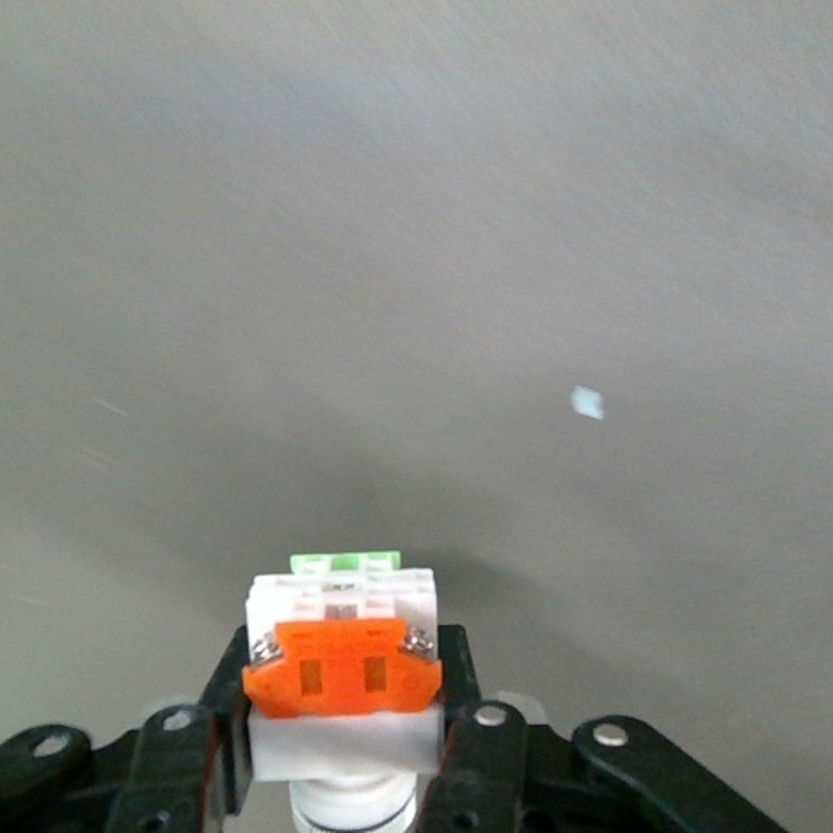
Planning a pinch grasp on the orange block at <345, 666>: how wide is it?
0.018 m
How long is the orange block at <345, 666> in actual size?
0.037 m
